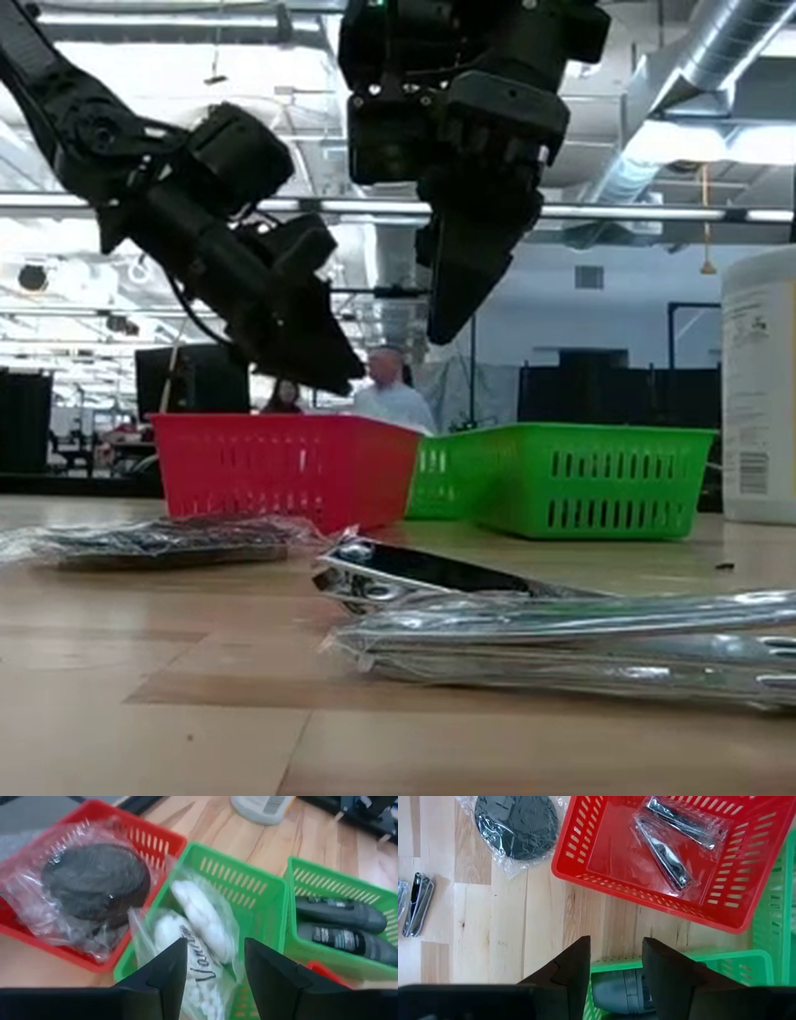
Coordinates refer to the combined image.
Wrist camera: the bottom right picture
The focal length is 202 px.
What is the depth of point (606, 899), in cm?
21.2
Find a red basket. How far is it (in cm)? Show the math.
Pixel: (647, 902)
Edges: (569, 806), (771, 867)
Apparent span = sqrt((771 - 569)**2 + (867 - 806)**2) = 211 px
True span ~ 15.2 cm
Depth = focal length * true span / apparent span = 202 * 15.2 / 211 = 14.6 cm
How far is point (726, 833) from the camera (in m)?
0.186
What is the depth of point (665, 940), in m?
0.208
